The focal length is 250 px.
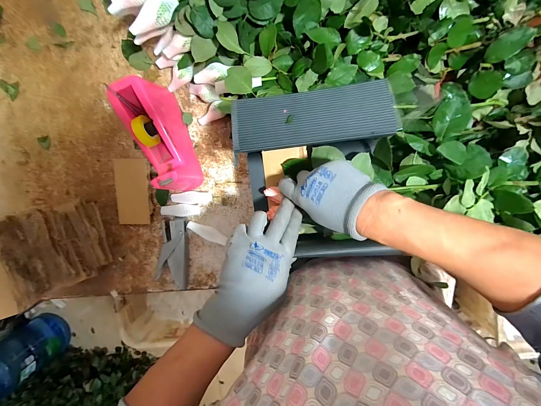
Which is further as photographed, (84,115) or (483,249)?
(84,115)

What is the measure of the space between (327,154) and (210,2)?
27.8cm

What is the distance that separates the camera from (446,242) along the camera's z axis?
253 mm

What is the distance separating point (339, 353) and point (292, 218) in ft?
0.57

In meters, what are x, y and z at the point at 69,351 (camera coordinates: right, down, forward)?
(-1.111, 0.819, 1.361)

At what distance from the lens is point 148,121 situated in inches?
16.82

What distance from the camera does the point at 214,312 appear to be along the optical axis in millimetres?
286

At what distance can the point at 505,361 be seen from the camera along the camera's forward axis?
0.20m

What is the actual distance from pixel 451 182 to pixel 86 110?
0.69 meters

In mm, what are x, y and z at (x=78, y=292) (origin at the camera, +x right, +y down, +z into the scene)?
(-429, 199, 549)

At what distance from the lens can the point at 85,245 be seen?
1.648 ft

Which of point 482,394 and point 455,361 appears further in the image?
point 455,361

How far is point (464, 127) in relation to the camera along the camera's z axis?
0.35 metres

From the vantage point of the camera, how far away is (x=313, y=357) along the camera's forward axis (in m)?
0.21

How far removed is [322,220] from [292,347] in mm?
147

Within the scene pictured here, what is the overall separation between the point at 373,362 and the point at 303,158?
28.3 centimetres

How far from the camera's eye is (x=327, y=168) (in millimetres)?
314

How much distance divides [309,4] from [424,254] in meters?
0.37

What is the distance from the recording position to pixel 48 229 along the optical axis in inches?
17.35

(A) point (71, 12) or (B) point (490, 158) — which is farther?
(A) point (71, 12)

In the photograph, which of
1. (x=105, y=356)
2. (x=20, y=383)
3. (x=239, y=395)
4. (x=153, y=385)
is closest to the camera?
(x=239, y=395)

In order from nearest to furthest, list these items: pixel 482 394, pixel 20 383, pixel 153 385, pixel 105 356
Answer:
pixel 482 394 → pixel 153 385 → pixel 20 383 → pixel 105 356

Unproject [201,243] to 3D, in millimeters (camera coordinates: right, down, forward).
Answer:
(-149, 87, 534)
